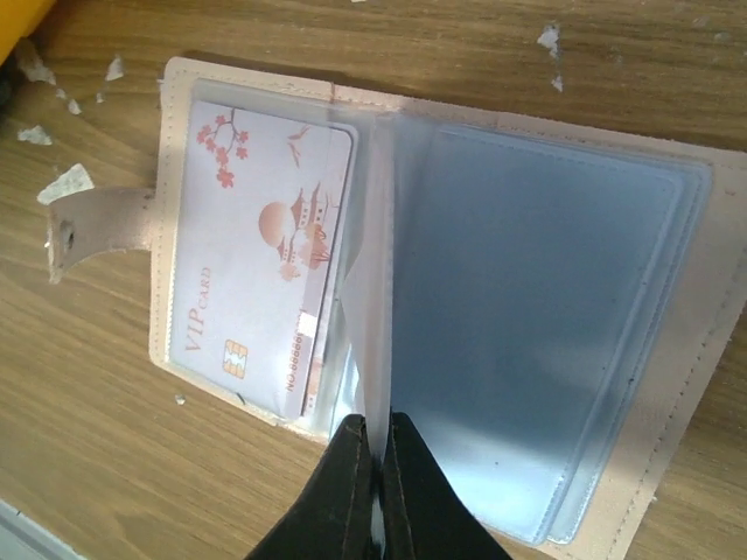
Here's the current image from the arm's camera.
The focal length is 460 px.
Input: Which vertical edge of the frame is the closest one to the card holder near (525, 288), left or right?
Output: right
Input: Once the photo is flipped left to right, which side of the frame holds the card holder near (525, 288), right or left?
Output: left
